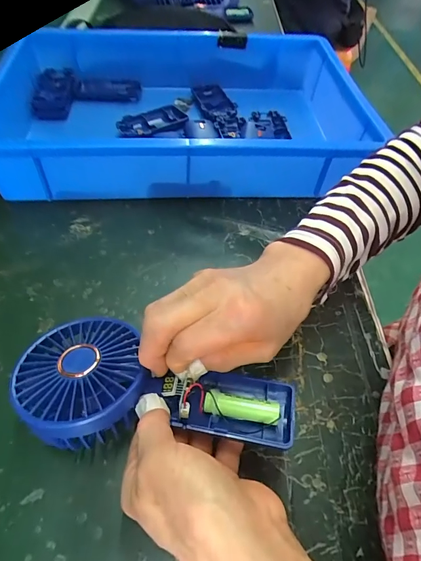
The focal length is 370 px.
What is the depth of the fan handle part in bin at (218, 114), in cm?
54.6
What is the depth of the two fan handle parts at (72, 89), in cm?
53.5
